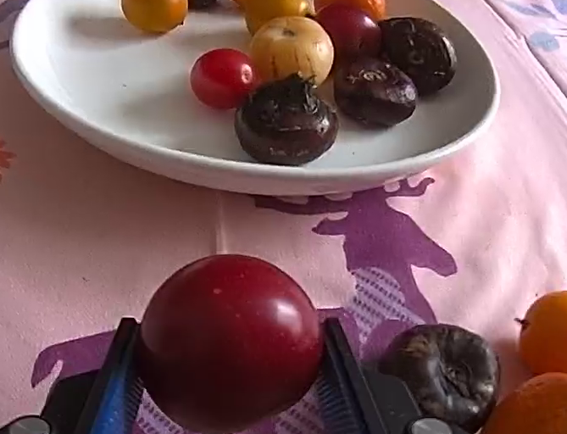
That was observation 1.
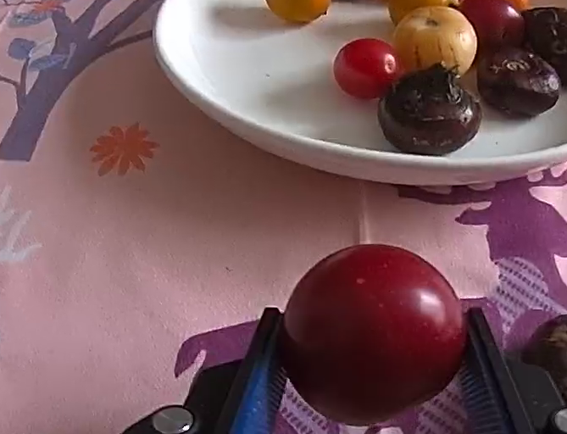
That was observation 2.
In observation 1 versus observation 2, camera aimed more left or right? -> right
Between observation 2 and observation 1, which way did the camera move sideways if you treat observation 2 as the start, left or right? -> right
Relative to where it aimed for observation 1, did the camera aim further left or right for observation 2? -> left
